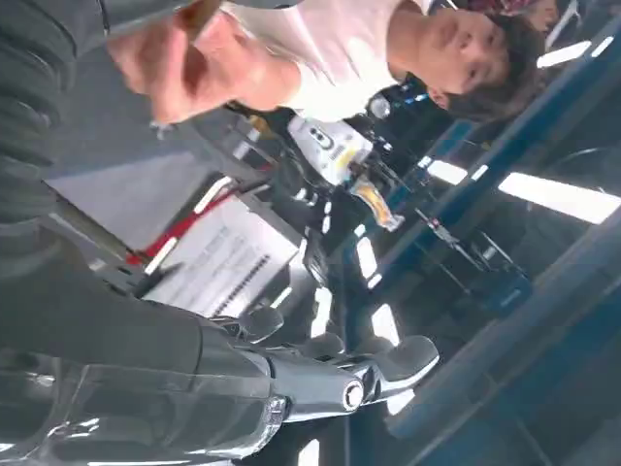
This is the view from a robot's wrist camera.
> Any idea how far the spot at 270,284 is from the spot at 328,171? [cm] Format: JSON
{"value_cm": 404.3}
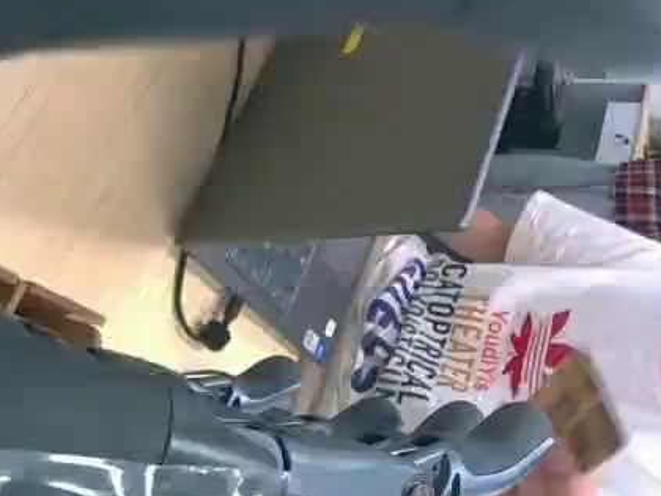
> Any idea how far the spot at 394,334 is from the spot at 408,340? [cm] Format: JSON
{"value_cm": 2.3}
